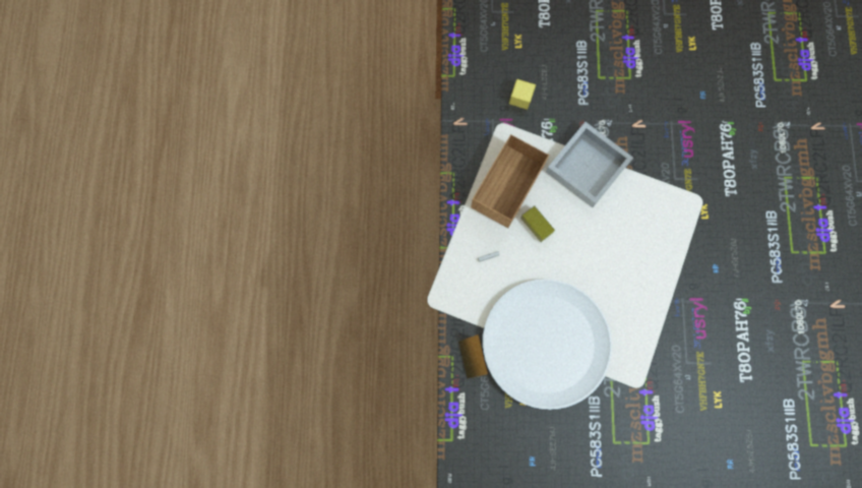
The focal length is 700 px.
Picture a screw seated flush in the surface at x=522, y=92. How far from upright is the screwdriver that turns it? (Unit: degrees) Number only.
0
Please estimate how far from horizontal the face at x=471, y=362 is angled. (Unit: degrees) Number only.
60
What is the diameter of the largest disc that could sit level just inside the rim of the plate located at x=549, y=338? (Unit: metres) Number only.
0.207
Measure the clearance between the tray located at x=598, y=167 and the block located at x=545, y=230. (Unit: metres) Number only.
0.067
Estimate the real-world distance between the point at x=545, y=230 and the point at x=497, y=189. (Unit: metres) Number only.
0.112
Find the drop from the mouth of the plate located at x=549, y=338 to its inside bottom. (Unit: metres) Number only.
0.016
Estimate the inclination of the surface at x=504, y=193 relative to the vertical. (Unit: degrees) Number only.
90
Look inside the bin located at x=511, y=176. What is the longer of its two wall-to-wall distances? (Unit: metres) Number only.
0.130
